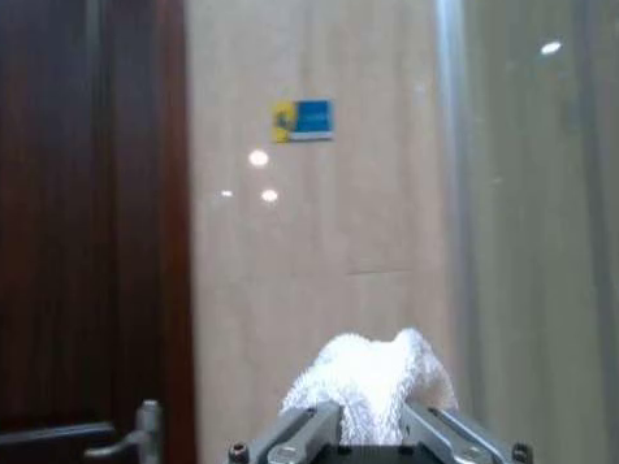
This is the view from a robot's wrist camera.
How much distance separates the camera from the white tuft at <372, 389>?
6.9 inches.
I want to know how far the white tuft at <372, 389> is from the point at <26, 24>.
43.3 inches.
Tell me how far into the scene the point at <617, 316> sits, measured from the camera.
18.2 inches.
